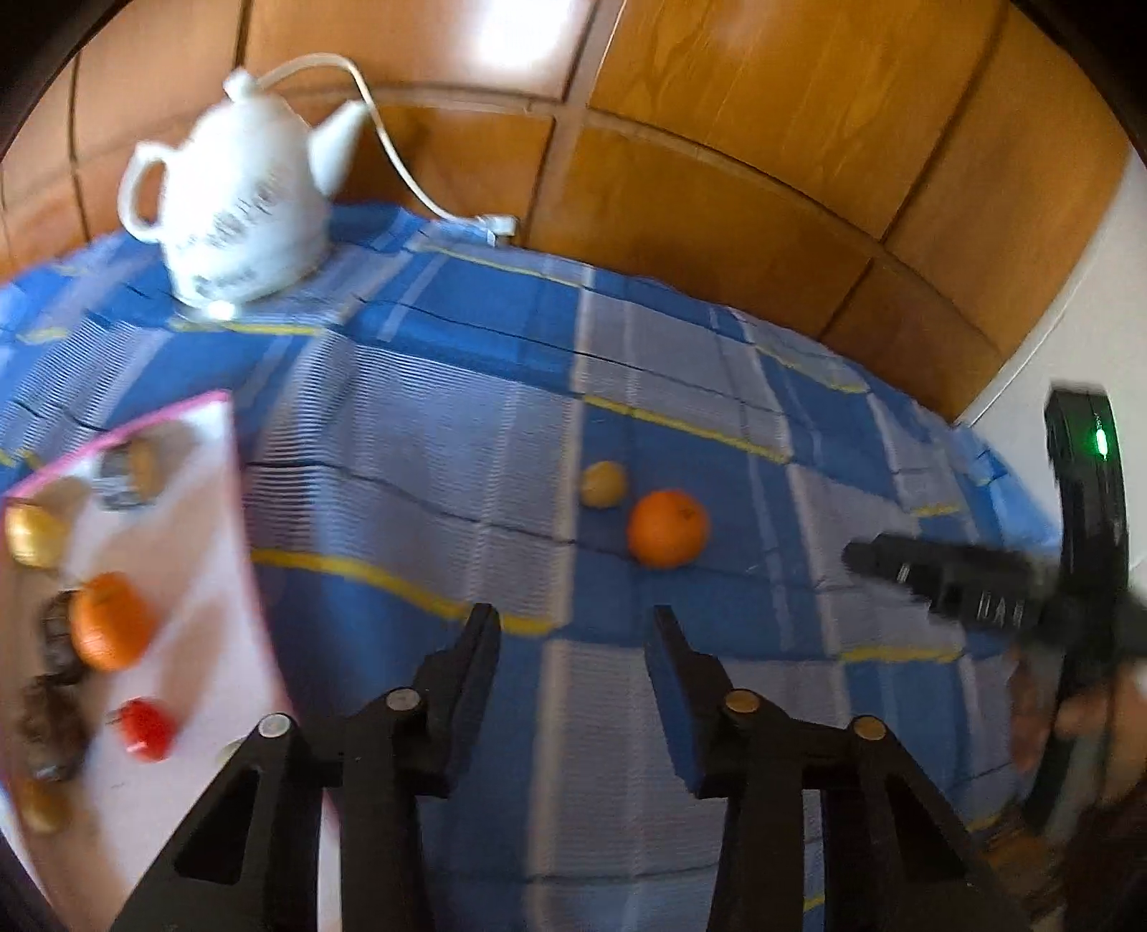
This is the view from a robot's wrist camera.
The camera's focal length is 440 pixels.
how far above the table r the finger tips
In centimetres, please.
6.2
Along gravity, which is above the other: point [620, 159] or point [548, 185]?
point [620, 159]
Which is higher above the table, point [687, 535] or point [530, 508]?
point [687, 535]
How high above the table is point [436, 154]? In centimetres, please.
7.9
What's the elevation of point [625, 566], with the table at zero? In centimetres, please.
0.0
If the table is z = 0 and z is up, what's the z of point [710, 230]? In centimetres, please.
7.4
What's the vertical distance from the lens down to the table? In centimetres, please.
18.5
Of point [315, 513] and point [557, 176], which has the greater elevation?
point [557, 176]
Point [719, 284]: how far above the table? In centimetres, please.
1.6
